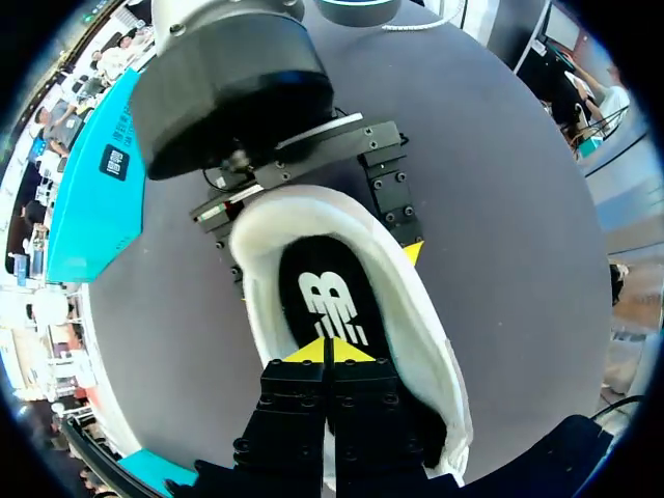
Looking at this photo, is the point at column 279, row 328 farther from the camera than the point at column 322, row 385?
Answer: Yep.
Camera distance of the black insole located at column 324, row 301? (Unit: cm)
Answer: 13.6
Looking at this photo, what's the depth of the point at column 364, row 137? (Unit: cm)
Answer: 9.4
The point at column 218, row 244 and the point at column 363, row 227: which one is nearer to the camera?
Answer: point at column 363, row 227
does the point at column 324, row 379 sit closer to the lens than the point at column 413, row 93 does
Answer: Yep.
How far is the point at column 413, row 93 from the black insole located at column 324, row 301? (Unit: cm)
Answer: 24.0
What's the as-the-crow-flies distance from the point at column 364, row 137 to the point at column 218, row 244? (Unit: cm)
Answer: 10.7
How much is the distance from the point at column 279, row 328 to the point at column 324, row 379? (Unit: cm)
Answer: 4.3
